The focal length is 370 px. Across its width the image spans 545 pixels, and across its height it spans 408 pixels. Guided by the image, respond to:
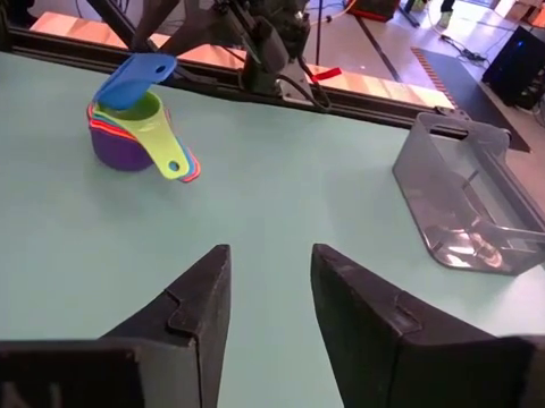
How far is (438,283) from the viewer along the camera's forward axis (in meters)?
0.401

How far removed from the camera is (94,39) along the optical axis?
531mm

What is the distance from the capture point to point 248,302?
0.323 meters

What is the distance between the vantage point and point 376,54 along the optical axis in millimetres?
2876

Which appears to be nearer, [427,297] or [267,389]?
[267,389]

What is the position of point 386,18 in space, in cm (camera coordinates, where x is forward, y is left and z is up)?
(344.4, -104.3, 170.7)

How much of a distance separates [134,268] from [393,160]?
0.384 meters

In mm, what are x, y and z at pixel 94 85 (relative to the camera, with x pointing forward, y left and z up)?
(468, 236, 157)

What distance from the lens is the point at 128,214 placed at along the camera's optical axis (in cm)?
35.0

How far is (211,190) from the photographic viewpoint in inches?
15.83

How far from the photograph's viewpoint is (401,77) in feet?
8.867

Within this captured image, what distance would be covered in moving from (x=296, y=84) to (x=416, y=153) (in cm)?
19.4

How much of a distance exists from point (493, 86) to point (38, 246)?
3437 millimetres

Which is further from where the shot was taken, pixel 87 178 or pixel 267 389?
pixel 87 178

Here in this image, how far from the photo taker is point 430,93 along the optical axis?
2.387 feet

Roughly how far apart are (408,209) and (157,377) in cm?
46.7

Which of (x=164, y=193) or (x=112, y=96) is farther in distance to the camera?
(x=164, y=193)
